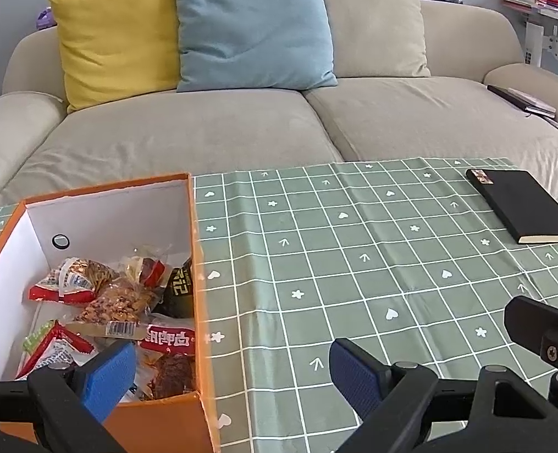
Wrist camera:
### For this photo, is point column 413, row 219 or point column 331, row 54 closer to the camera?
point column 413, row 219

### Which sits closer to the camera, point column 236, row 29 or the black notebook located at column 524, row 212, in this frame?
black notebook located at column 524, row 212

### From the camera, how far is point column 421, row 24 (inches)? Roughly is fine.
47

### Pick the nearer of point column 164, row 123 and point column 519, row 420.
point column 519, row 420

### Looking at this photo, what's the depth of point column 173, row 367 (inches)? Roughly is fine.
13

